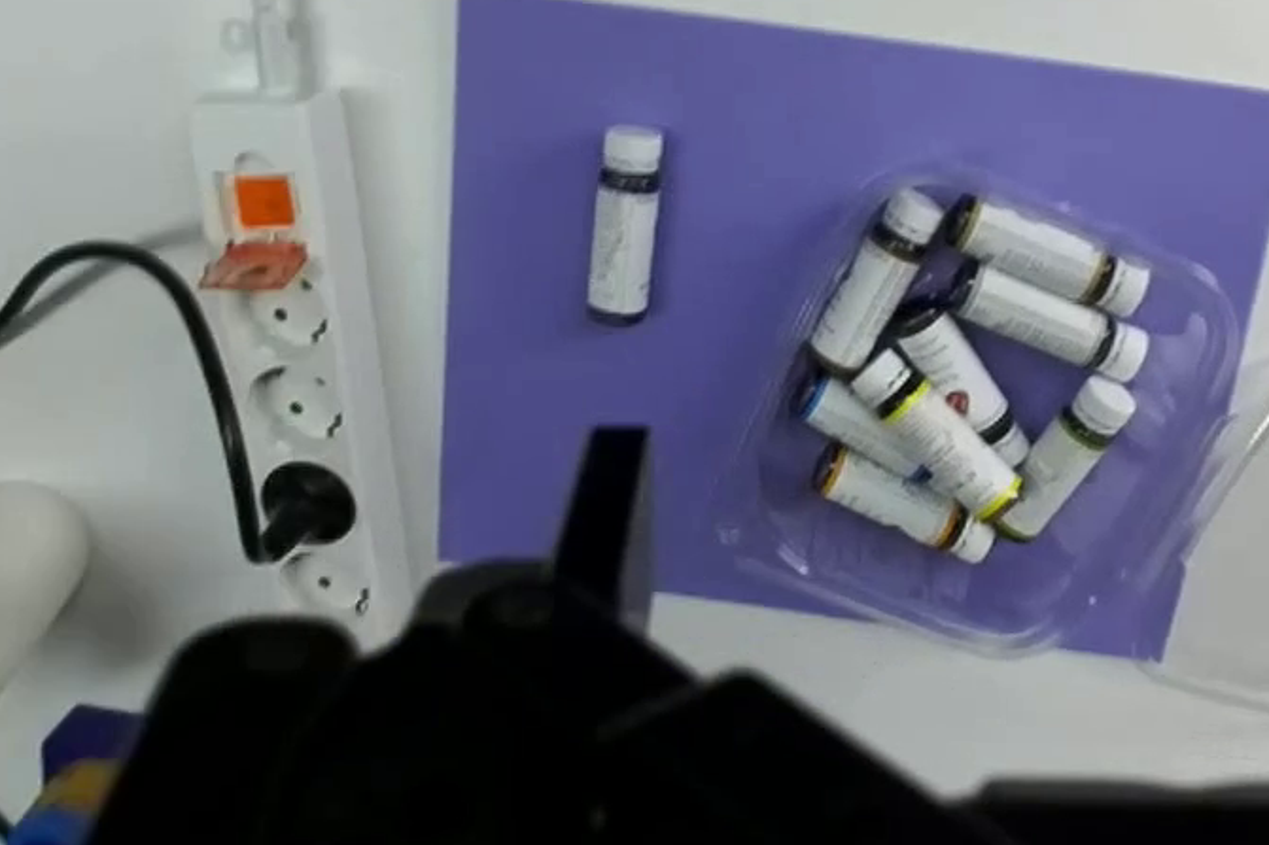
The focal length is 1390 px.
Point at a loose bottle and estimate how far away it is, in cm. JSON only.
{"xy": [623, 225], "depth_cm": 53.9}
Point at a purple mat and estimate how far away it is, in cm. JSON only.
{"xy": [538, 396], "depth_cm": 59.2}
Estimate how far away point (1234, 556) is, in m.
0.603
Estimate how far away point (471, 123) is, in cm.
55.2
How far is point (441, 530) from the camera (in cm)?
62.1
